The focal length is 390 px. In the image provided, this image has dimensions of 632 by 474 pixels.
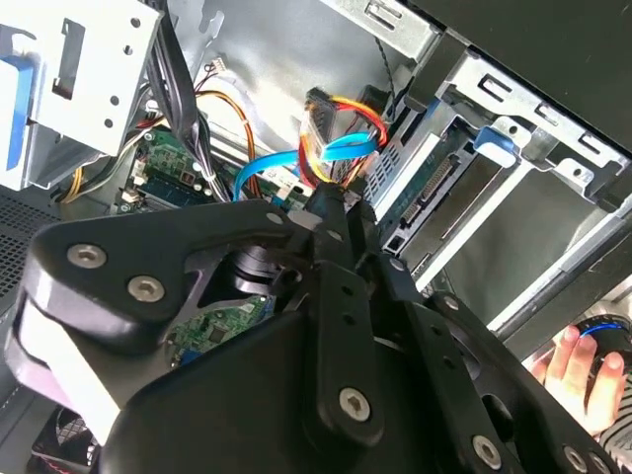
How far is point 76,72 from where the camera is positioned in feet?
0.477

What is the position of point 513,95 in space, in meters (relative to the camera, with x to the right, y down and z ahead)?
(0.070, -0.050, 0.138)

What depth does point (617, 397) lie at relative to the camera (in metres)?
0.375

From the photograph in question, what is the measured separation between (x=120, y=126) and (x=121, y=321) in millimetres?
118

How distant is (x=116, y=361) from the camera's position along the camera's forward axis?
65mm

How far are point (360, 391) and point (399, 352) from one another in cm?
2.8

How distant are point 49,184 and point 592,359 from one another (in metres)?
0.457

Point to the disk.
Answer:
(440, 183)

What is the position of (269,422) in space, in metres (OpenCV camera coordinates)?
(-0.007, 0.029, 0.061)

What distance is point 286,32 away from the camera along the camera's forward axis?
281 millimetres

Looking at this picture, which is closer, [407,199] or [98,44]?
[98,44]

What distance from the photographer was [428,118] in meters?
0.188

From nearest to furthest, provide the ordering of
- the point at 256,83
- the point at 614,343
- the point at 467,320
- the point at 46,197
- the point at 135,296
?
1. the point at 135,296
2. the point at 467,320
3. the point at 256,83
4. the point at 46,197
5. the point at 614,343

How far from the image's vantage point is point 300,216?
0.126 metres

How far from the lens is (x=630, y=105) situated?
133mm

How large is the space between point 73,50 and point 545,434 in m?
0.185

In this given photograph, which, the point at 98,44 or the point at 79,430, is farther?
the point at 79,430

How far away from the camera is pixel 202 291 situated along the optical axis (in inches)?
3.89
